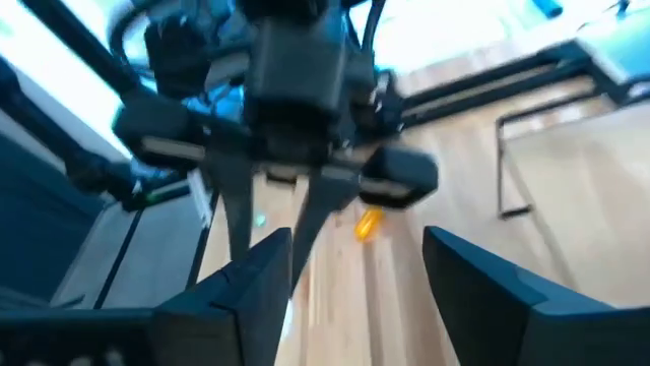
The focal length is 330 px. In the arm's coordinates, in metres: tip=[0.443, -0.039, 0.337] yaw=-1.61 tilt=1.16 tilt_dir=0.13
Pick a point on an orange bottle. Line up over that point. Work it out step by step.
Orange bottle: at (367, 228)
Spot straight below the gripper: below the image
Gap right in the image ≈ -0.078 m
Gap up in the image ≈ 0.245 m
Image right, in the arm's axes = (cos(yaw), sin(yaw)) = (cos(-1.61), sin(-1.61)) = (-0.039, -0.999)
Image up, in the arm's axes = (-sin(yaw), cos(yaw)) = (0.999, -0.039)
Move = gap right · image right + gap up · image up = -0.078 · (-0.039, -0.999) + 0.245 · (0.999, -0.039) = (0.248, 0.068) m
Target = tip + move = (0.443, -0.039) + (0.248, 0.068) = (0.691, 0.029) m
Distance to move = √(0.248² + 0.068²) = 0.257 m
Already lined up (within 0.02 m)? 0.257 ≥ 0.02, so no
